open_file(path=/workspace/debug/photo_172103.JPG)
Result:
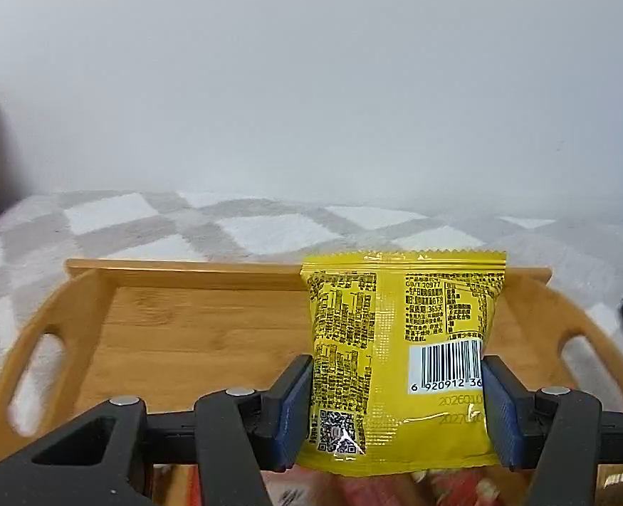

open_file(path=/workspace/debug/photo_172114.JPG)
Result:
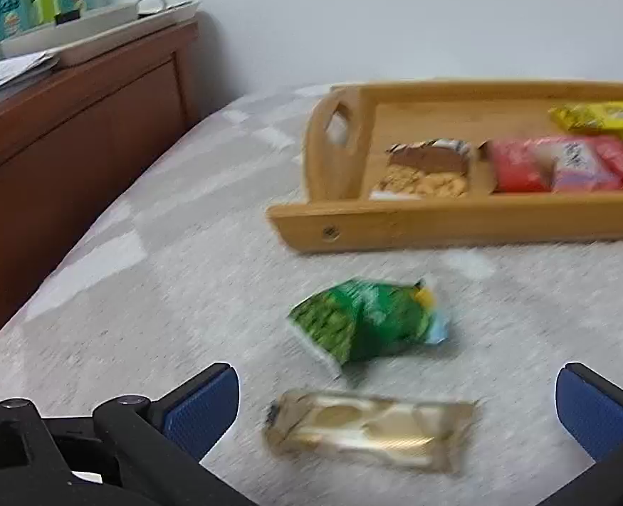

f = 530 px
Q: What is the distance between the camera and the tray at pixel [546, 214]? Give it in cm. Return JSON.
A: {"value_cm": 24.3}
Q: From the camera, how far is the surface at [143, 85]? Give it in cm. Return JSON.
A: {"value_cm": 53.0}
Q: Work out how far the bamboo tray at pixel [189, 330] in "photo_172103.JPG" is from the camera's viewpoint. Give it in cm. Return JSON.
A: {"value_cm": 34.2}
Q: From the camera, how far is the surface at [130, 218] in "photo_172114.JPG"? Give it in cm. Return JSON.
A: {"value_cm": 38.9}
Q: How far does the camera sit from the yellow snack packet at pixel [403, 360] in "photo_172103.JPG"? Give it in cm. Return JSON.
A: {"value_cm": 13.5}
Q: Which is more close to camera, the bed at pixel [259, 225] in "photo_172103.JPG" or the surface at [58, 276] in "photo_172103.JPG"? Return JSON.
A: {"value": "surface at [58, 276] in \"photo_172103.JPG\""}
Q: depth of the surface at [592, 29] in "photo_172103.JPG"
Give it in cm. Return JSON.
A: {"value_cm": 48.5}
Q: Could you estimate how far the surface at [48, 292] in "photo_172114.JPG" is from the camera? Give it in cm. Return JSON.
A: {"value_cm": 32.3}
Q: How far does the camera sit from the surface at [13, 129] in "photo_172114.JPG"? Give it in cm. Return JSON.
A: {"value_cm": 34.0}
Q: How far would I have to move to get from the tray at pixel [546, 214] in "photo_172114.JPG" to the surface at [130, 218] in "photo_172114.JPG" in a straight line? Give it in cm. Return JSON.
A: {"value_cm": 29.2}
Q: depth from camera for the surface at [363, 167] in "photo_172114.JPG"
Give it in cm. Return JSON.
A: {"value_cm": 34.2}
